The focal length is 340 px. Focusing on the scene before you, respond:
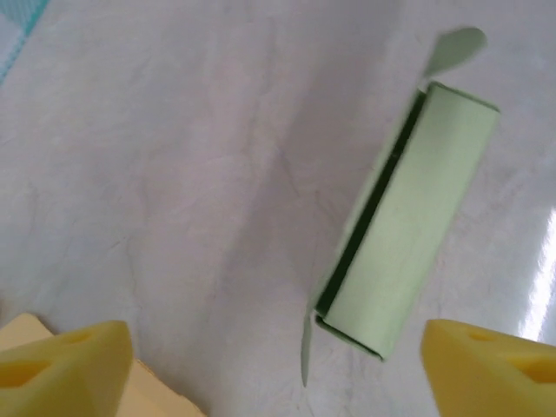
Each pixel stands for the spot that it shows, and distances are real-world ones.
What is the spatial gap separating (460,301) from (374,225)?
0.134 metres

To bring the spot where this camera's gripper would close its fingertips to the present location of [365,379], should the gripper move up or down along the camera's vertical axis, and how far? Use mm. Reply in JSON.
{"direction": "down", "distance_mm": 93}

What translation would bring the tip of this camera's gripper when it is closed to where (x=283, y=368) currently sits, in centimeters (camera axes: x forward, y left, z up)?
(17.7, -0.8, -9.1)

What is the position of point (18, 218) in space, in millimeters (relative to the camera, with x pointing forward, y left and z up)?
(365, 275, -10)

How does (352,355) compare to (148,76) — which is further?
(148,76)

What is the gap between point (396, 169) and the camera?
18.0 cm

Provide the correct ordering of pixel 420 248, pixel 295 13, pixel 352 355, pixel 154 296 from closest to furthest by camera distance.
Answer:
pixel 420 248 < pixel 352 355 < pixel 154 296 < pixel 295 13

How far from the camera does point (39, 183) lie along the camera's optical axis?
1.214 feet

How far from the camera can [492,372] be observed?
6.5cm

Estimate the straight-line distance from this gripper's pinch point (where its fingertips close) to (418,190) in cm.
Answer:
12.1

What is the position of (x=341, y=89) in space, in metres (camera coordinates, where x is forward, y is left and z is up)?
(0.319, -0.064, 0.113)

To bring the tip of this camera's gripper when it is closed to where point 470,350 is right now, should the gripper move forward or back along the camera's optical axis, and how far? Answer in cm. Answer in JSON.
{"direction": "back", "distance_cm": 2.1}

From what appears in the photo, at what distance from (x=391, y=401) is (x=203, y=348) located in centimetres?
15.2

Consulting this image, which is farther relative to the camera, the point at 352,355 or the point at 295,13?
the point at 295,13

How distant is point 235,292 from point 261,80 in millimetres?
206

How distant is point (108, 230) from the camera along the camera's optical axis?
1.103 feet

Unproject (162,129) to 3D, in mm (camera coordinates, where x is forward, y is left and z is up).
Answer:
(352, 114, 83)

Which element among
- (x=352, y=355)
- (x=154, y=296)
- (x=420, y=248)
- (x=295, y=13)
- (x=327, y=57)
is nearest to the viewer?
(x=420, y=248)

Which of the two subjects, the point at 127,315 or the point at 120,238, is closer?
the point at 127,315

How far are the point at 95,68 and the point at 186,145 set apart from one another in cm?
16.5

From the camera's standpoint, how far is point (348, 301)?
0.554ft

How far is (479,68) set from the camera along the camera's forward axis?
29.5 cm

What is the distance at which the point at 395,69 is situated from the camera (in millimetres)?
312

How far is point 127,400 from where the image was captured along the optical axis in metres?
0.289

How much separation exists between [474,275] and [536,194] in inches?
3.16

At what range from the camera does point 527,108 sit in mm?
278

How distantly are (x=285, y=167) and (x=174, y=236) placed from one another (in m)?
0.122
